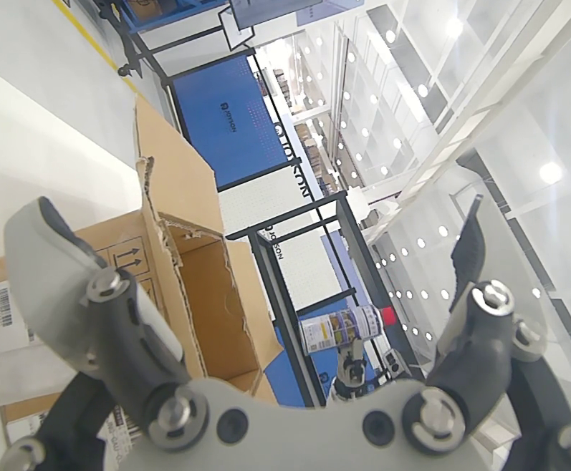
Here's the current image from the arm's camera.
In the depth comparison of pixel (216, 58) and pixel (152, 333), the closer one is pixel (152, 333).
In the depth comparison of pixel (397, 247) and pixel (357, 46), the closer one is pixel (357, 46).
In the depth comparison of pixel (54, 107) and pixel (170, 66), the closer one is pixel (54, 107).
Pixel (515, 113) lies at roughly 4.8 metres from the camera.
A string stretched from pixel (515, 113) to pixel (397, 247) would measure 3.0 metres.
